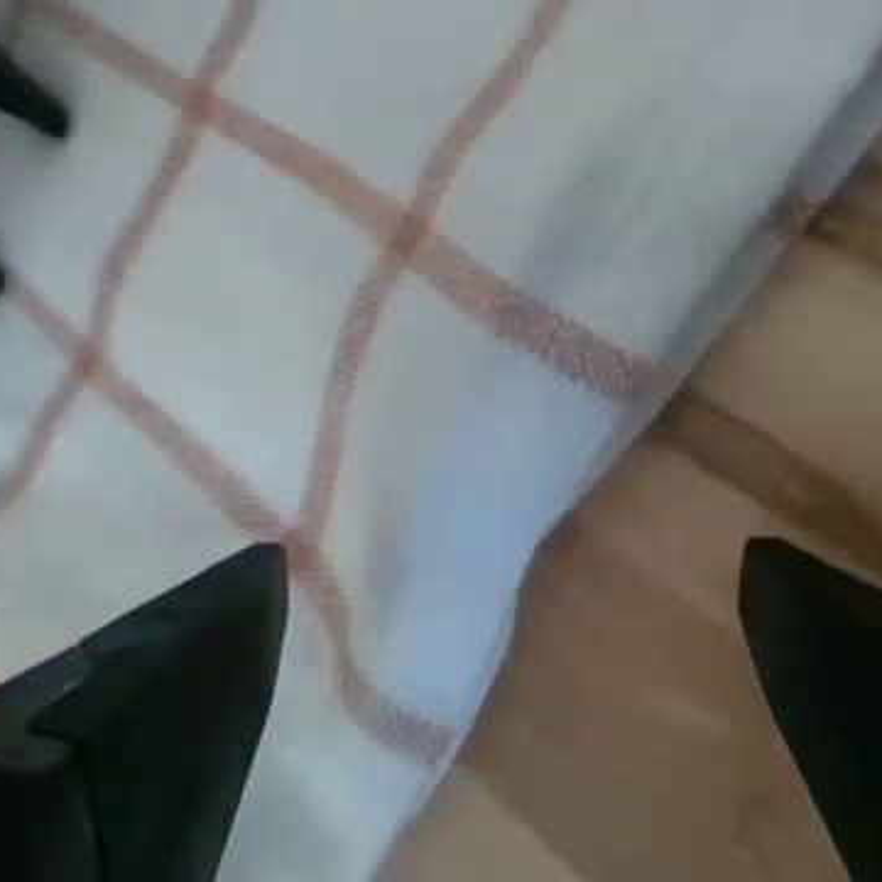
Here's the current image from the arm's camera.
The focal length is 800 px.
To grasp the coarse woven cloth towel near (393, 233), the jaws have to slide left.
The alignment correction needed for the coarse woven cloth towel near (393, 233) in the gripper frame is 2 centimeters left and 4 centimeters up.
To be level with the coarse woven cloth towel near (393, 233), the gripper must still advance 4 centimeters.
